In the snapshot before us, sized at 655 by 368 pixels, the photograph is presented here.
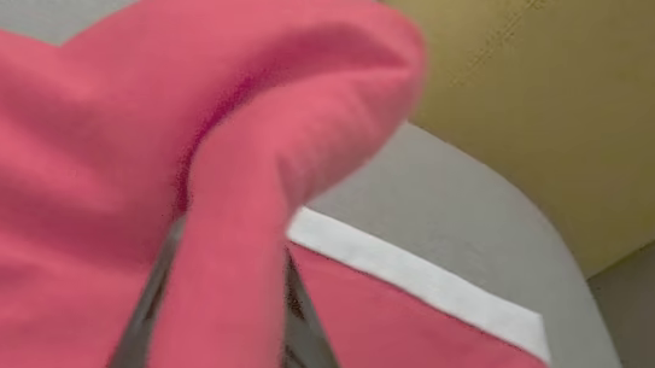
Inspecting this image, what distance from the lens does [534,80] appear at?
49.4cm

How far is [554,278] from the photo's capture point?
1.327 feet

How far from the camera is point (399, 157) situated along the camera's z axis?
38.6 centimetres

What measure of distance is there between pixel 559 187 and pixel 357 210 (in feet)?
1.013

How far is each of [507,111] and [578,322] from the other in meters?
0.192

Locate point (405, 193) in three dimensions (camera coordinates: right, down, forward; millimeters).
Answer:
(44, 6, 356)

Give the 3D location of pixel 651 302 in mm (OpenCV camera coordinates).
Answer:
(304, 113, 626)

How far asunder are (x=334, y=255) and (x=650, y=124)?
0.390m

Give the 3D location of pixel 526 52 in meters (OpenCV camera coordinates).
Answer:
(0.148, -0.100, 0.484)

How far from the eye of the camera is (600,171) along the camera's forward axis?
549mm

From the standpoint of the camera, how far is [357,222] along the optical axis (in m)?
0.305

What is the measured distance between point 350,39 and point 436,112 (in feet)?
1.438

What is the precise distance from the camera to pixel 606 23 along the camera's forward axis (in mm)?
458

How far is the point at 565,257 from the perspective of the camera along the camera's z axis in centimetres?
43.8

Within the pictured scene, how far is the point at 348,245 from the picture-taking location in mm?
225

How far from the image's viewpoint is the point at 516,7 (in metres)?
0.476
